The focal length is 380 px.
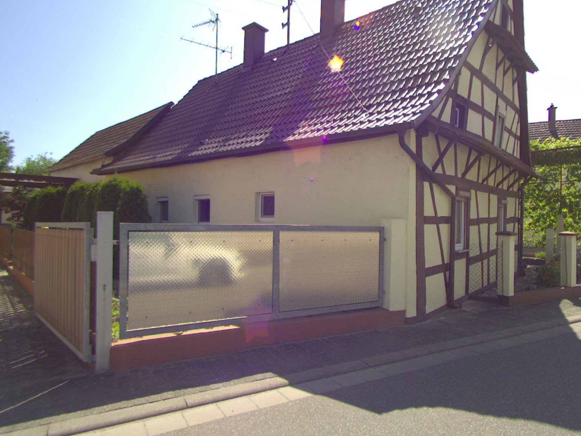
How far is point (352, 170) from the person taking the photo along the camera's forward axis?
6.34 m

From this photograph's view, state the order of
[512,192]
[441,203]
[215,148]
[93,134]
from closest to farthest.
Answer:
[441,203] < [215,148] < [512,192] < [93,134]

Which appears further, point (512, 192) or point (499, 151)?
point (512, 192)

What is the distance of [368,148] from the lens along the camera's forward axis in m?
6.12

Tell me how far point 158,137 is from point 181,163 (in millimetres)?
3578

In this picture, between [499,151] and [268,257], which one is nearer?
[268,257]

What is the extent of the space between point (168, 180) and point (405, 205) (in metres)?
6.79

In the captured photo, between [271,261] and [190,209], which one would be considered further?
[190,209]

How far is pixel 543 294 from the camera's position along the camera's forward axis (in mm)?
7771

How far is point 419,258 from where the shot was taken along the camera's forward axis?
5.93 m

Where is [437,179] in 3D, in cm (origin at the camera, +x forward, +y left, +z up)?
(620, -245, 61)

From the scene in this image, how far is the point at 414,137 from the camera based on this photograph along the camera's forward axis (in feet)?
19.6

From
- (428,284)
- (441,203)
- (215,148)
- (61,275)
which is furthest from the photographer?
(215,148)

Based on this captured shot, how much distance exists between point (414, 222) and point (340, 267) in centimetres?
152

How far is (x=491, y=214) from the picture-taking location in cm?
901

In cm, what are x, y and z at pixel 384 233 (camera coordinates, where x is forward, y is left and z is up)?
(568, -143, -22)

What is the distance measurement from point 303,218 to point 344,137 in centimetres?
164

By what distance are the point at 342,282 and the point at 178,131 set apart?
8397 mm

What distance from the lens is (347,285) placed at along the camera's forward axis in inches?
212

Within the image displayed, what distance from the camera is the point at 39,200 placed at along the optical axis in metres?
12.7

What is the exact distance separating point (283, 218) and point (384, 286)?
2510 millimetres

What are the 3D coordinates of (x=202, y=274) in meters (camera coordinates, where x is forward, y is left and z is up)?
(4.33, 1.01, -0.62)

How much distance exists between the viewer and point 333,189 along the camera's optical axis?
21.6ft
